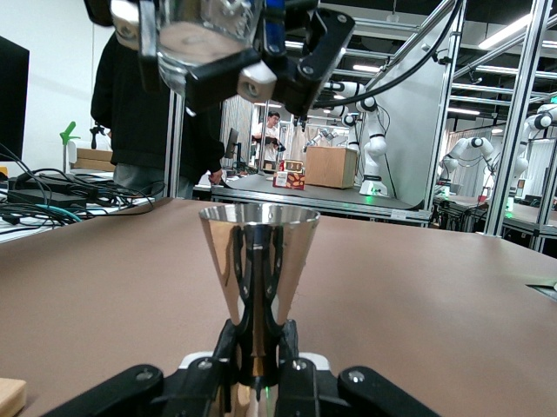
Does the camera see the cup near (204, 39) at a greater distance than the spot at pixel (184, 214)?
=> no
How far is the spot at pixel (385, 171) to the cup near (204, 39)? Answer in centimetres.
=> approximately 250 centimetres
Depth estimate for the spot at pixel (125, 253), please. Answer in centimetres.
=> approximately 57 centimetres
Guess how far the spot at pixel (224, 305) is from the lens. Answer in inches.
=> approximately 16 inches
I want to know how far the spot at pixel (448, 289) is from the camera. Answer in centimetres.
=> approximately 57 centimetres
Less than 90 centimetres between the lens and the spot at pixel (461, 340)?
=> yes
